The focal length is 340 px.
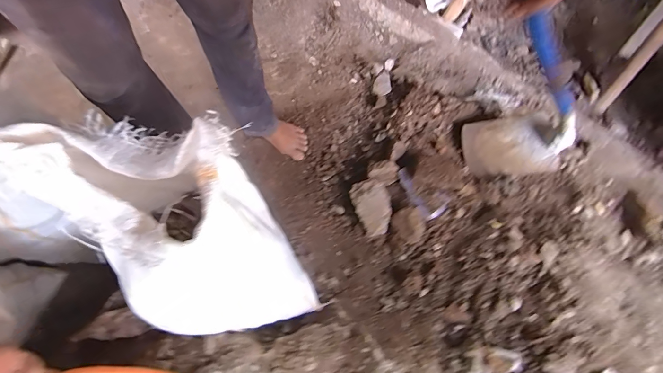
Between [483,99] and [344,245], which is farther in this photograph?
[483,99]

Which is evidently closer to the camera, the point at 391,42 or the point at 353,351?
the point at 353,351

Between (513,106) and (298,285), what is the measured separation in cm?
83.0

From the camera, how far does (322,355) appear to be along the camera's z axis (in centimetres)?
67.8

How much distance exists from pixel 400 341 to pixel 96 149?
26.23 inches

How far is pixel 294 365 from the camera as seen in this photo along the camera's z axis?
0.667 m

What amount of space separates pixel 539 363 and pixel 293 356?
0.510 m

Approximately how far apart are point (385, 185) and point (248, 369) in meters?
0.532

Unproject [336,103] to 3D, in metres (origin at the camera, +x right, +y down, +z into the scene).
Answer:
(0.018, -0.269, 1.098)

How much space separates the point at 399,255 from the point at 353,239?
0.412 feet

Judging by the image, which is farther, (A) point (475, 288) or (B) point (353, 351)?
(A) point (475, 288)

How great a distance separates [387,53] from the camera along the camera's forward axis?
4.057 ft

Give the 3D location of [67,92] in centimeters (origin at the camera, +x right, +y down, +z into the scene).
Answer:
(-89.7, -31.9, 115.3)

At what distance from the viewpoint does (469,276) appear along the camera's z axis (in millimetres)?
798

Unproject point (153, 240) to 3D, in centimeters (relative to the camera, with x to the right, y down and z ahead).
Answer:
(-18.3, 5.6, 35.0)

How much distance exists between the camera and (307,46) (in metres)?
1.208

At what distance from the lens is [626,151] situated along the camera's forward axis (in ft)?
3.269

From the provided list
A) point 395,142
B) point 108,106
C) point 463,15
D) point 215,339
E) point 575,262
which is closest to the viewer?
point 108,106

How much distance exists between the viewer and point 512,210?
0.900m

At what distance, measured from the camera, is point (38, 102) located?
1.090 m

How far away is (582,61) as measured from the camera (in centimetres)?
120.2

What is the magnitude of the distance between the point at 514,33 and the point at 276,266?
129.0 cm

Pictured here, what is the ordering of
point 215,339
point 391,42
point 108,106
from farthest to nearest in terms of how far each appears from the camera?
point 391,42
point 215,339
point 108,106
